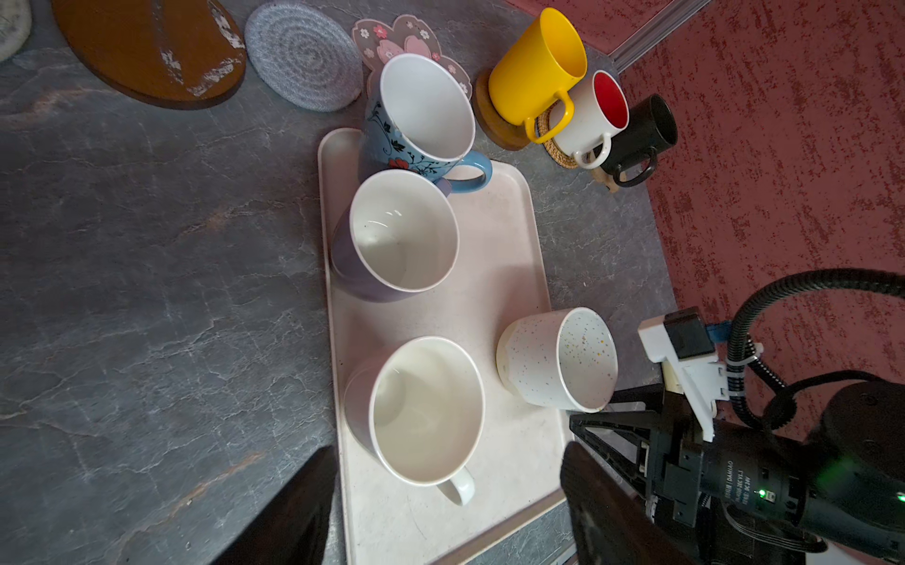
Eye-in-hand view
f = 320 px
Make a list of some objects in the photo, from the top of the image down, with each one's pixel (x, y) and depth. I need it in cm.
pink flower coaster: [377, 42], 35.8 cm
gray woven coaster: [303, 54], 30.3 cm
round wooden coaster: [179, 54], 24.4 cm
yellow mug: [549, 58], 34.4 cm
white mug: [601, 111], 42.3 cm
blue floral mug: [419, 120], 28.1 cm
black mug: [651, 130], 47.3 cm
round wooden coaster: [508, 136], 43.3 cm
wicker coaster: [566, 161], 50.3 cm
purple mug: [397, 238], 31.1 cm
white tray: [497, 278], 38.1 cm
white mug: [563, 359], 35.4 cm
white mug: [417, 406], 27.8 cm

